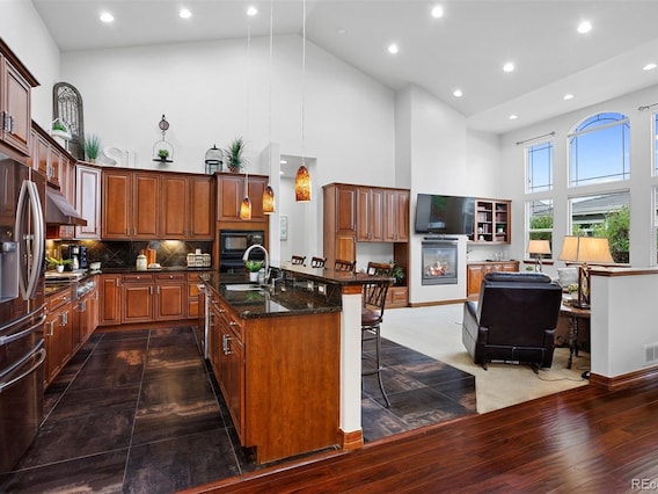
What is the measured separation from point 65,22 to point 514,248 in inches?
401

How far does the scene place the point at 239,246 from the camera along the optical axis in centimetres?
615

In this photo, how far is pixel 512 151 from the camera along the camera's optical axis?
31.2 feet

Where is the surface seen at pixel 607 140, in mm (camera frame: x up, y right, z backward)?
(2224, 5843, -7487)

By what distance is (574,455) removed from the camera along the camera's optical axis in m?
2.23

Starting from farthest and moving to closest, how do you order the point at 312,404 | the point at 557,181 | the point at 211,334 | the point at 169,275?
the point at 557,181 → the point at 169,275 → the point at 211,334 → the point at 312,404

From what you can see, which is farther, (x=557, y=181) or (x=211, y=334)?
(x=557, y=181)

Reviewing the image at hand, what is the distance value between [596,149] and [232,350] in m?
8.72

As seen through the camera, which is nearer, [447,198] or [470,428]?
[470,428]

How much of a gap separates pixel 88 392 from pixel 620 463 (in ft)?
13.2

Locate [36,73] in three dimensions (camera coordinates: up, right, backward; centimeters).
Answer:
(222, -375, -472)

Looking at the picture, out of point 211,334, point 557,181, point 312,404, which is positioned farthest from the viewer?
point 557,181

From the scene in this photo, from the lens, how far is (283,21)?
6.56 meters

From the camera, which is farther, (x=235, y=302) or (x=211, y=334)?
(x=211, y=334)

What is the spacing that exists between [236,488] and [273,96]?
6551mm

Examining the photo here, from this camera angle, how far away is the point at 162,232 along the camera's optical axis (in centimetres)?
593

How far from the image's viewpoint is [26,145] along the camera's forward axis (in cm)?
291

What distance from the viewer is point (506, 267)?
9139 millimetres

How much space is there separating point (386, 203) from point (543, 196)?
4199mm

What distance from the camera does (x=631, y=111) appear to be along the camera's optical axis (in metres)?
6.97

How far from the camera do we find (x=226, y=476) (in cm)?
208

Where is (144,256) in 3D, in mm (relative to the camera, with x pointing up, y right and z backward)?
(-158, -2999, -5955)

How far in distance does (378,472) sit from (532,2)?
243 inches
